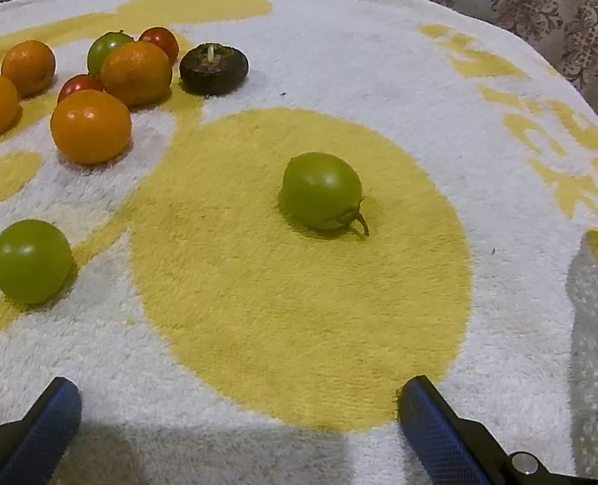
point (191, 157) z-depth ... 17.0cm.
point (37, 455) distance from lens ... 6.7cm.
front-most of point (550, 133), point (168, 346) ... Point (168, 346).
